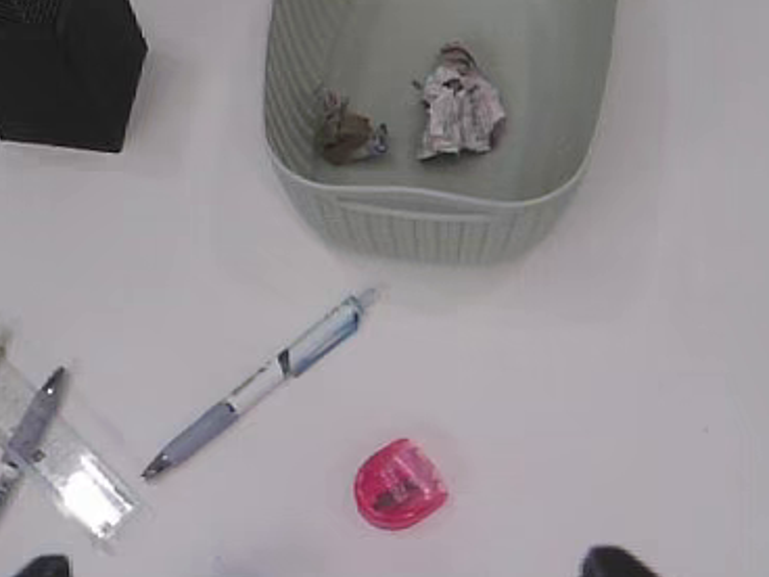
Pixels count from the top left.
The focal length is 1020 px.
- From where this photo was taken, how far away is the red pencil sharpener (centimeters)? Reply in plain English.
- Judging by eye, the red pencil sharpener is 48.0 cm from the camera.
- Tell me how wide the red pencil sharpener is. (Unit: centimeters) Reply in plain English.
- The physical width of the red pencil sharpener comes out to 4.0 cm.
